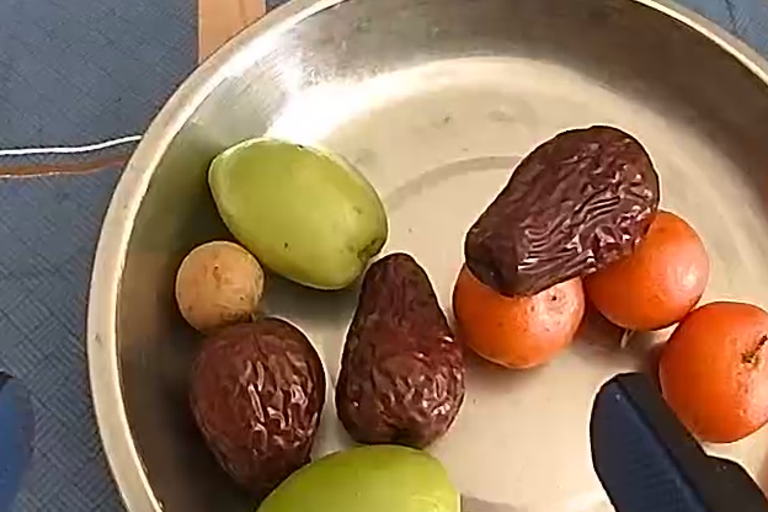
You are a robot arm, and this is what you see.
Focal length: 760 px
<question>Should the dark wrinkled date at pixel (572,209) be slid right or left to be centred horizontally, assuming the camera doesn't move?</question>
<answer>left</answer>
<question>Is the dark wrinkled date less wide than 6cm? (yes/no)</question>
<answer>yes</answer>
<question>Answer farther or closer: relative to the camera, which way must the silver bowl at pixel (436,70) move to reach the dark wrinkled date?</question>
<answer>closer</answer>
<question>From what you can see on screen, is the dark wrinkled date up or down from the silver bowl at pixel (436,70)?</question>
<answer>down</answer>
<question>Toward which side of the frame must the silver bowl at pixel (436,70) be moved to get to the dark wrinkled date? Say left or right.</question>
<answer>right</answer>
